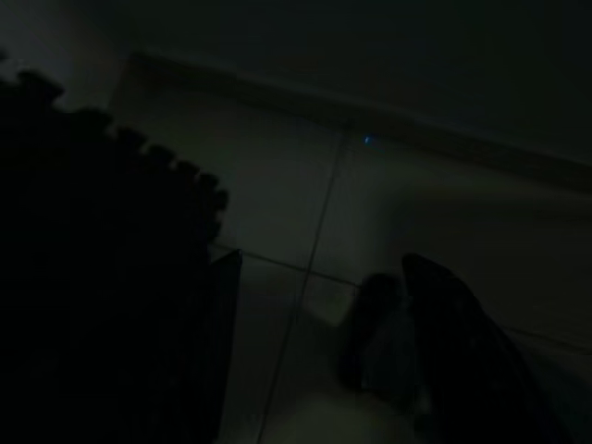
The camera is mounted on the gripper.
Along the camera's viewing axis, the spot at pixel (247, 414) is 57.8 cm out.
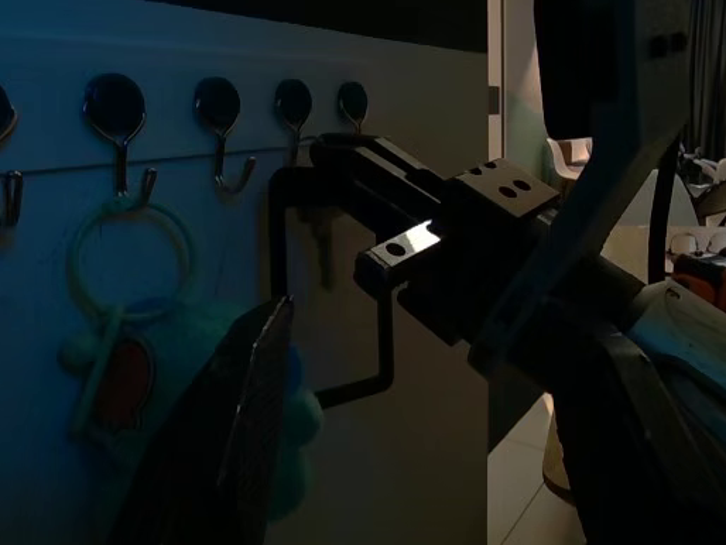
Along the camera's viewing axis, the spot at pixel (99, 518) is 18.4 cm out.
